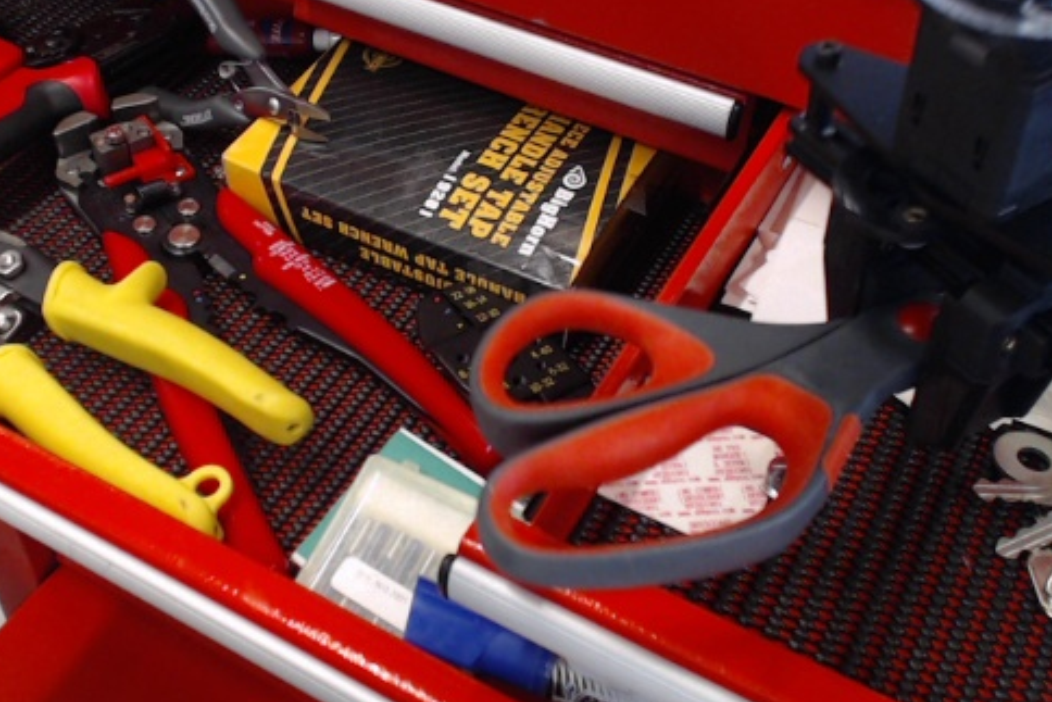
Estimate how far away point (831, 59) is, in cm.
28.5
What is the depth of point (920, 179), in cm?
25.6
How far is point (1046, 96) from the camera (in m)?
0.23
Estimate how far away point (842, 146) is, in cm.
29.2
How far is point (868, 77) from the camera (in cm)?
28.0
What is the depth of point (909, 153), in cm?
25.9
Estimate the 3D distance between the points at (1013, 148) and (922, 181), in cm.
2.3
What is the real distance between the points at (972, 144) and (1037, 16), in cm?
3.3
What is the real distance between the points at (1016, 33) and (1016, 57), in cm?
0.9
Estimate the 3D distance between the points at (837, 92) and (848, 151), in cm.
1.9
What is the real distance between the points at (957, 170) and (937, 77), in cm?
1.8
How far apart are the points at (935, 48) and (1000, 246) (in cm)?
4.9
